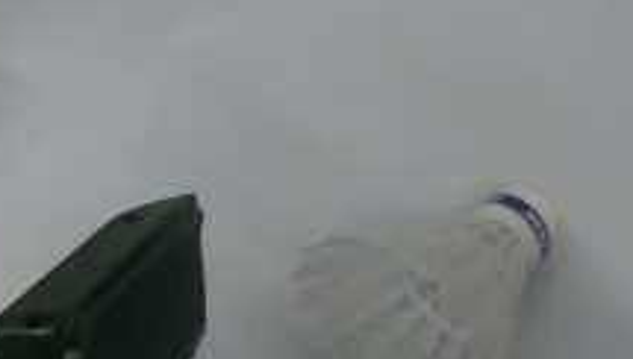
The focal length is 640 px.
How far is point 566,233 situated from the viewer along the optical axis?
209 mm

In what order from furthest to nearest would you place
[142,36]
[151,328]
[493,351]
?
[142,36] > [493,351] > [151,328]

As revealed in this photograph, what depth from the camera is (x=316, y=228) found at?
21.2 cm

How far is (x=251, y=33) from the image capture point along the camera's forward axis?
0.829ft

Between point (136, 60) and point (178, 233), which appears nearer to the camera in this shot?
point (178, 233)

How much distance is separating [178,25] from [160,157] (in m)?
0.06

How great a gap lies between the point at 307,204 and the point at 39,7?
0.436 ft

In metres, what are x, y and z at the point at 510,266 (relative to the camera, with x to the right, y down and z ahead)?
(0.056, 0.025, 0.178)

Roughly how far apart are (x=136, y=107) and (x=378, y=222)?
0.10 m

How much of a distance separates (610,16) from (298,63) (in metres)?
0.13

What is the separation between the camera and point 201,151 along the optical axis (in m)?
0.23

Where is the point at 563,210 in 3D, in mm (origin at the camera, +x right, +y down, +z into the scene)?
(86, 11, 214)

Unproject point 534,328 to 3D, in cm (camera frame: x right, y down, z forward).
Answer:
(6.9, 4.7, 19.3)

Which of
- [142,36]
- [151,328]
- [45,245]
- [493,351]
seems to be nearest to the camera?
[151,328]

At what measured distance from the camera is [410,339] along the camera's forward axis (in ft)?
0.63

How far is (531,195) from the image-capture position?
18.8cm

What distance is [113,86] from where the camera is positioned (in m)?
0.24

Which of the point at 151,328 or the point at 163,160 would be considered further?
the point at 163,160

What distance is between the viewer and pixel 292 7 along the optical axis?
0.852ft

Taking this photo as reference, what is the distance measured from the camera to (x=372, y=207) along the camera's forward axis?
0.21m

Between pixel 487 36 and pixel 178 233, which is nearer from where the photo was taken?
pixel 178 233

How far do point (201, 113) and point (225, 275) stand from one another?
0.06 meters

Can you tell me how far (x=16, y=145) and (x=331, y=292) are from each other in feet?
0.39
